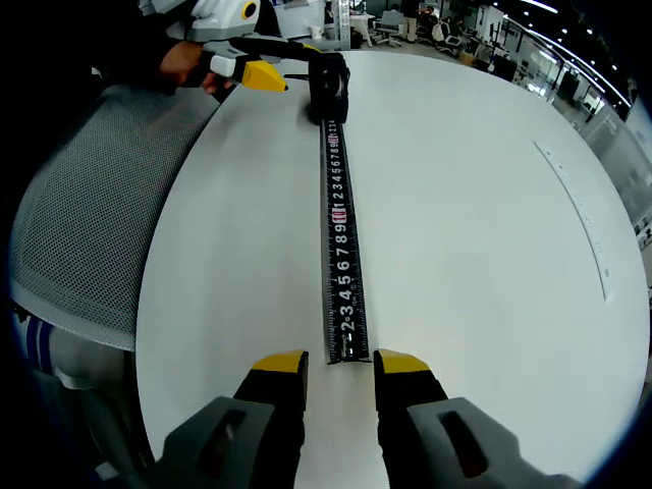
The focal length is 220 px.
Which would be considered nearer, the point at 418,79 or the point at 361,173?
the point at 361,173

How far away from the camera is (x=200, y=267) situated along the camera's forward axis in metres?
0.164

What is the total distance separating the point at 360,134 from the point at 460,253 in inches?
6.53

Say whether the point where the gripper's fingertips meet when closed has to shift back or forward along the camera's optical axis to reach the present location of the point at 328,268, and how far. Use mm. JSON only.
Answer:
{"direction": "forward", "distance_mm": 21}

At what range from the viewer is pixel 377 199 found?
0.180 m

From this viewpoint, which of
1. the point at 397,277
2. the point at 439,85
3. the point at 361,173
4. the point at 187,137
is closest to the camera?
the point at 397,277

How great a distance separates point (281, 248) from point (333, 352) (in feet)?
0.291

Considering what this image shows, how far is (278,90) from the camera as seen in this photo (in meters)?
0.151

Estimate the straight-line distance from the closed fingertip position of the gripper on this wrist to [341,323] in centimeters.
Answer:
1.8

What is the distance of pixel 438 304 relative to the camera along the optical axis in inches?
5.52

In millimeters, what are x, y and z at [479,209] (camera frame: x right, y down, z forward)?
(139, -40, 171)

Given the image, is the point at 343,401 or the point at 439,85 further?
the point at 439,85

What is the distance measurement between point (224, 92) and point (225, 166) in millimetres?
286

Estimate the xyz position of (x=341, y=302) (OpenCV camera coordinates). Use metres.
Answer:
(0.005, 0.032, 0.133)

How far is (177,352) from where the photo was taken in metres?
0.133

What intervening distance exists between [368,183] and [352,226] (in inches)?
2.20

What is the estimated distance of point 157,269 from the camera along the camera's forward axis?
16.7cm

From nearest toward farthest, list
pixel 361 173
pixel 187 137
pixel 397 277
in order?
pixel 397 277 → pixel 361 173 → pixel 187 137

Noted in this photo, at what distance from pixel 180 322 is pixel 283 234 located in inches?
4.72

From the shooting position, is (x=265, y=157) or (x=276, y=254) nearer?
(x=276, y=254)

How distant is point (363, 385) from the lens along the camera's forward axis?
0.397ft

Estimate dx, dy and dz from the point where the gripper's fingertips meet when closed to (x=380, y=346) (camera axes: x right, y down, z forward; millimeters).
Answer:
(27, 2, 6)

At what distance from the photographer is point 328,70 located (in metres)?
0.178

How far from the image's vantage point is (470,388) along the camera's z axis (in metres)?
0.111

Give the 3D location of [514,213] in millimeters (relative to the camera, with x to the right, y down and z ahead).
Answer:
(192, -40, 168)

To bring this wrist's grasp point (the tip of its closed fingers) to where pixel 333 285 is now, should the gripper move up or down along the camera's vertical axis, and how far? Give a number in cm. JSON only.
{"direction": "up", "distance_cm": 3.9}

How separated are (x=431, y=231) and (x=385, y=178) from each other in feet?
0.214
